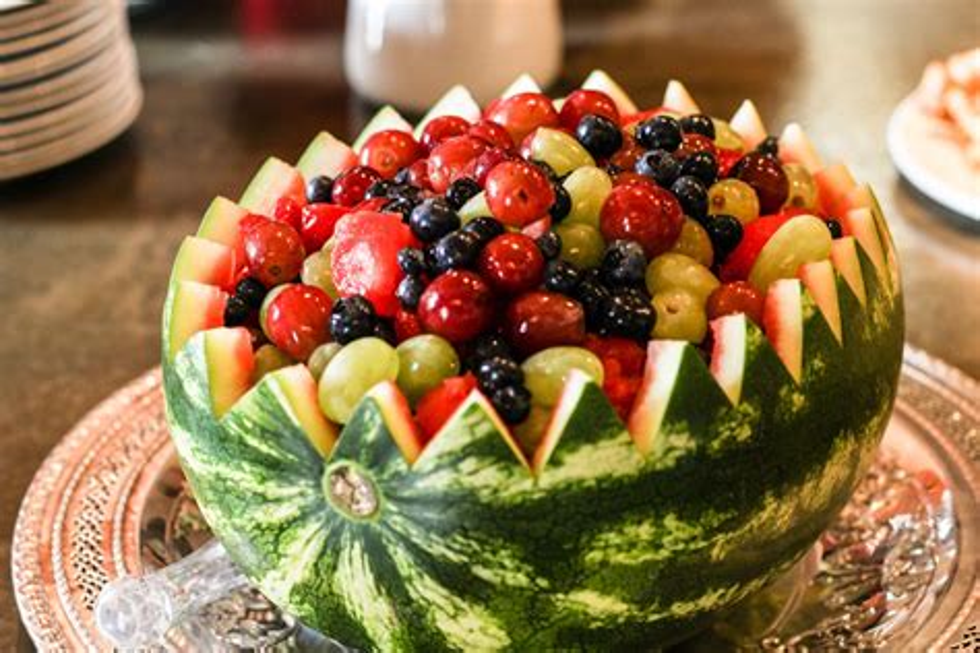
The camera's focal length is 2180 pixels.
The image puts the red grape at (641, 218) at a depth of 61.2cm.
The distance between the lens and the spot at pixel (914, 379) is 78.3cm.
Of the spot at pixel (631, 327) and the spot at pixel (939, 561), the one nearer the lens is the spot at pixel (631, 327).
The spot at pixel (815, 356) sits 60.7cm from the camera.
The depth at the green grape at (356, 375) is 58.4cm.
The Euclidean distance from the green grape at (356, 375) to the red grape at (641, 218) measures 9.4cm.
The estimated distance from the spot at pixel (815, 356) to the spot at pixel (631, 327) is 5.4cm.
